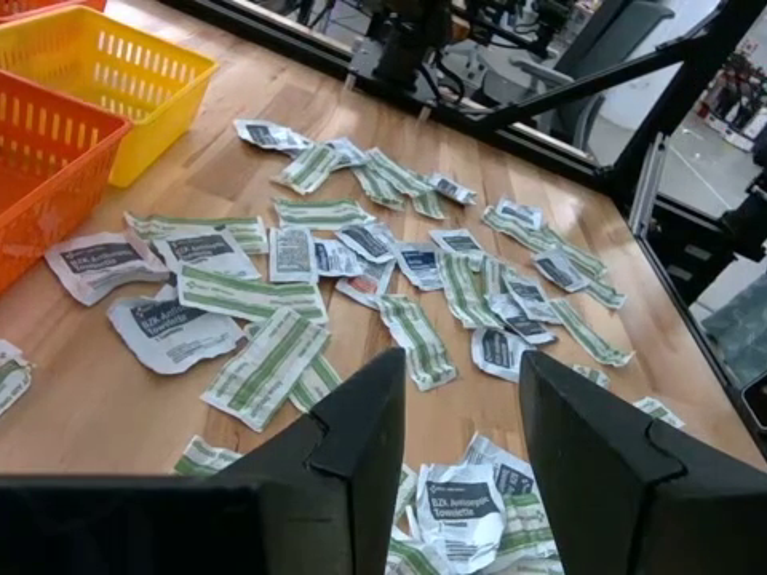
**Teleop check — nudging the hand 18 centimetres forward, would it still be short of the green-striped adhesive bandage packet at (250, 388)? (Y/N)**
N.

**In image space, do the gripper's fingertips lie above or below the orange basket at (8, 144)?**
The gripper's fingertips appear below the orange basket at (8, 144) in the image.

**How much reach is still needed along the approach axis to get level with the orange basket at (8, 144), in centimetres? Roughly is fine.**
Estimated 22 centimetres.

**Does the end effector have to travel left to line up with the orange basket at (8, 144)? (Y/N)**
Y.

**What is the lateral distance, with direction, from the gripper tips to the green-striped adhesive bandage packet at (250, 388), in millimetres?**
Roughly 99 millimetres left for the green-striped adhesive bandage packet at (250, 388).

